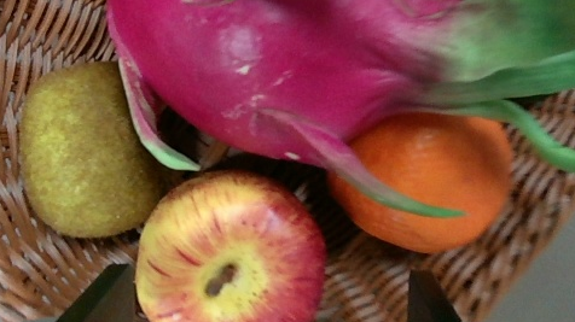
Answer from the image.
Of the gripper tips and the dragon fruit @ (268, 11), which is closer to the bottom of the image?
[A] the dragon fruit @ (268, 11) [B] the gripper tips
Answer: [B]
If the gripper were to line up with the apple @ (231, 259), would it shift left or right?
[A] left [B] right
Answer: [A]
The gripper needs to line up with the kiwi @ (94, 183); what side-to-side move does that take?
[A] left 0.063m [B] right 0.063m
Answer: [A]
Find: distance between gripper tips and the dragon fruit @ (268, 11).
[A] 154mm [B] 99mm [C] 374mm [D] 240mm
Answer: [B]
